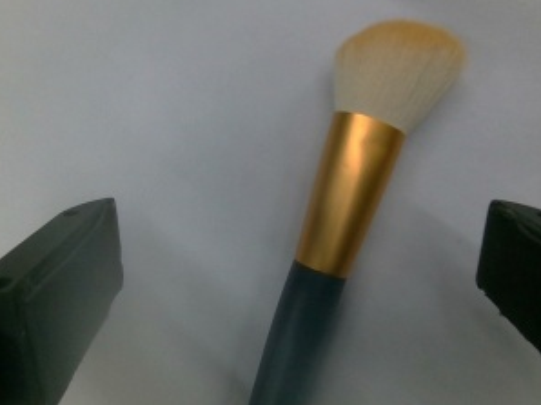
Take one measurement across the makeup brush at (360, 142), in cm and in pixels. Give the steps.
True span ≈ 10.3 cm
Endpoints: (265, 346), (417, 22)
Span in pixels = √((417 - 265)² + (346 - 22)²) = 358 px
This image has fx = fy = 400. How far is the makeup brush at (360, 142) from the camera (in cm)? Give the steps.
Distance from the camera = focal length × true span / span in pixels = 400 × 10.3 / 358 = 11.5 cm
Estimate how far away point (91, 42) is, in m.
0.146
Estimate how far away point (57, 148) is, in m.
0.146
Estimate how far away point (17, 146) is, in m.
0.149
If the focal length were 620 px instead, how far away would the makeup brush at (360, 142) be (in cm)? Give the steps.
Distance from the camera = focal length × true span / span in pixels = 620 × 10.3 / 358 = 17.8 cm
